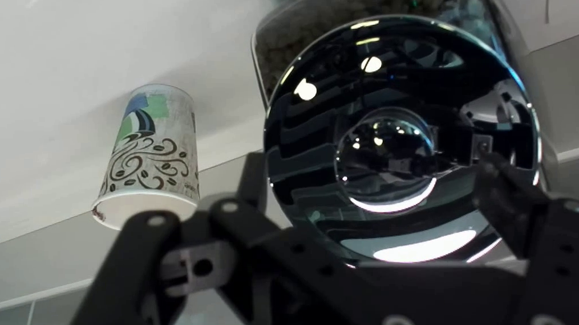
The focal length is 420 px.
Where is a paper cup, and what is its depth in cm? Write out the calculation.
Position in the image: (150, 179)
Edges: (113, 147), (197, 176)
Apparent span = √((197 − 113)² + (176 − 147)²) = 89 px
Actual span ≈ 7.2 cm
Distance from the camera = focal length × actual span ÷ apparent span = 420 × 7.2 ÷ 89 = 34.0 cm
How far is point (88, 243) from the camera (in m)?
0.577
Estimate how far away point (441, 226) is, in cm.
19.7
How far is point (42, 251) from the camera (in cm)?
62.1
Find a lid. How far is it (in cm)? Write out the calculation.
Position in the image: (399, 99)
Edges: (264, 138), (538, 138)
Apparent span = 538 − 264 = 274 px
Actual span ≈ 12.4 cm
Distance from the camera = focal length × actual span ÷ apparent span = 420 × 12.4 ÷ 274 = 19.0 cm
